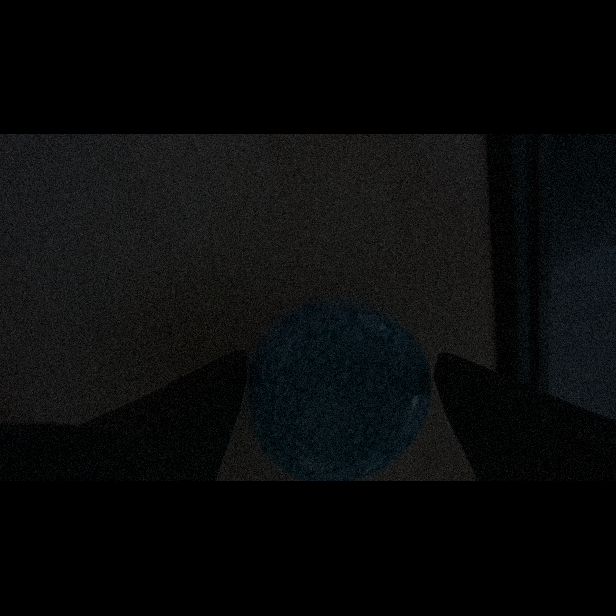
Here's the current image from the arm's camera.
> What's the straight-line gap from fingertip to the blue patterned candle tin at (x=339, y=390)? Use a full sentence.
Measured at the fingertips, my distance to the blue patterned candle tin at (x=339, y=390) is 1.1 centimeters.
